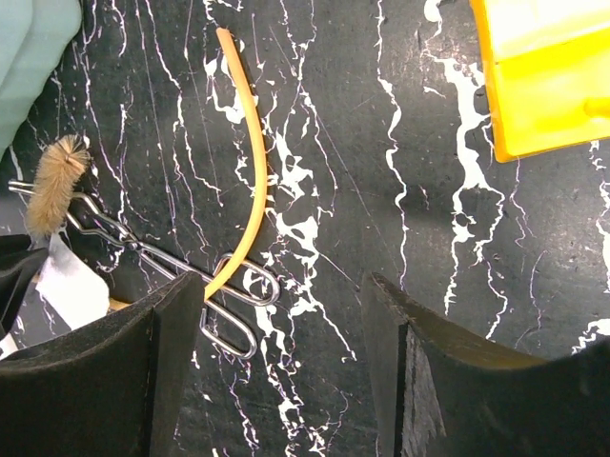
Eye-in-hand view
To slide the yellow holed rack located at (x=593, y=62) away from the centre of the photo, which side of it should I push, right or left?
left
Where should a robot be, right or left of the yellow holed rack located at (x=593, y=62), to push it away from the side edge of the picture it's nearest?
right
